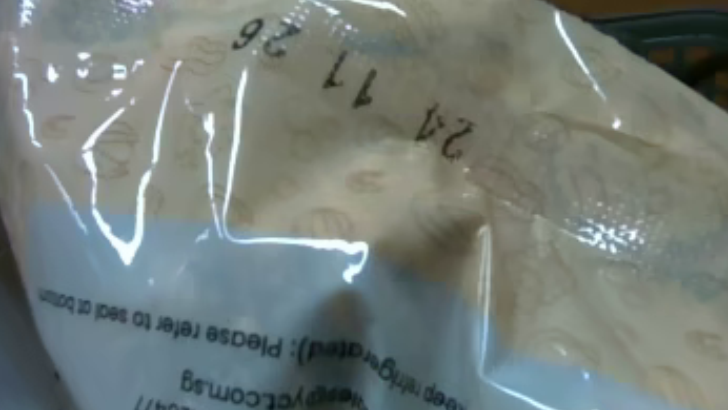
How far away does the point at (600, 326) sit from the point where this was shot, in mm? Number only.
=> 68
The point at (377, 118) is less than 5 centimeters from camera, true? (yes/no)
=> no
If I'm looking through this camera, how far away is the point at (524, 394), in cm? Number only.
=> 6.2
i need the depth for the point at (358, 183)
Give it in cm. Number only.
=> 7.4
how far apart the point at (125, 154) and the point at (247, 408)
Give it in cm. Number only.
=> 3.1
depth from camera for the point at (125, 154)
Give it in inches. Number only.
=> 3.0
